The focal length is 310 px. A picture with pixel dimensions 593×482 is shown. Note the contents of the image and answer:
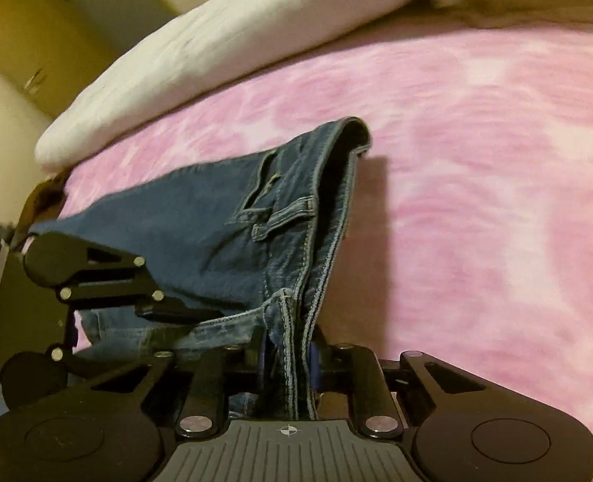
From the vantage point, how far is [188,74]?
18.33 inches

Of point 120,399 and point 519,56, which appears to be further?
point 519,56

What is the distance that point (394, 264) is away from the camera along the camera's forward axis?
7.94 inches

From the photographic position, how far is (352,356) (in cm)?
9.0

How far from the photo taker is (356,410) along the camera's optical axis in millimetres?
60

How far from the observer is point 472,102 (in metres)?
0.232

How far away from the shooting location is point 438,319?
171mm

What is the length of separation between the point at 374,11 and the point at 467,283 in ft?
1.157

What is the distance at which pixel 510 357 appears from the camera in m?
0.138

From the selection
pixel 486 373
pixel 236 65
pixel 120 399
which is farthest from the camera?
pixel 236 65

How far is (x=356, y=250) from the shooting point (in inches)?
8.66

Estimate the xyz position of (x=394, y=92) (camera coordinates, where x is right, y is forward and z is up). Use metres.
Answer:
(0.099, 0.281, 0.149)

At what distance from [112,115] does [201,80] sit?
0.256 meters

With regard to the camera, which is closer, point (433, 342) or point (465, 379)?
point (465, 379)

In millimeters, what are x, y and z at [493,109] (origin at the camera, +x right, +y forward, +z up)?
(171, 217, 114)

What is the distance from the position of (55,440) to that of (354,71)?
0.390 metres

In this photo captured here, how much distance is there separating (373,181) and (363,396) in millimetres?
199

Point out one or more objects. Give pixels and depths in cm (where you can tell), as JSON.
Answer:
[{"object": "yellowish cupboard", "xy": [14, 35]}, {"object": "plump white pillow", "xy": [226, 48], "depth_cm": 41.5}, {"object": "fuzzy blanket", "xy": [480, 175], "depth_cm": 20.0}]
